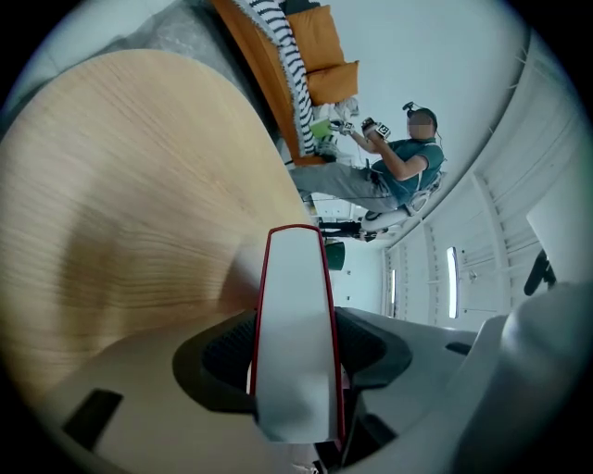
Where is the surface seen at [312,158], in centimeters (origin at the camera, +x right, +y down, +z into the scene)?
(15.5, -70.8, 112.9)

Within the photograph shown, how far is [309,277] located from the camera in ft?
0.342

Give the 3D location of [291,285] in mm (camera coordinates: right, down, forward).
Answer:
(-3, 35, 102)

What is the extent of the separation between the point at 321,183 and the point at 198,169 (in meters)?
0.959

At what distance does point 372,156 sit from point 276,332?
229.3 cm

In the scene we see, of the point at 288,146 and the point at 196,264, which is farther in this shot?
the point at 288,146

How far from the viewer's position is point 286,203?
1.031 feet

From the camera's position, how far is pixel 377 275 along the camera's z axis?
4380mm

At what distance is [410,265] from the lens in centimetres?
349.0

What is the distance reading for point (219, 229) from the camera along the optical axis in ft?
0.440

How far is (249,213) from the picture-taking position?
0.185m

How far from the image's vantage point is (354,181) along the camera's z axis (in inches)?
34.31

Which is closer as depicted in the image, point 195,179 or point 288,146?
point 195,179

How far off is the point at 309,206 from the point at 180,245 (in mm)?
2496

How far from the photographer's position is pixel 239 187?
16.1cm

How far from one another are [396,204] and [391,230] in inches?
147.58

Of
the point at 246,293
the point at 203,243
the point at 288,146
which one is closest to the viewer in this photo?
the point at 203,243

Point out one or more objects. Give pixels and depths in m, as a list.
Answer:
- book (297,324): 0.085 m
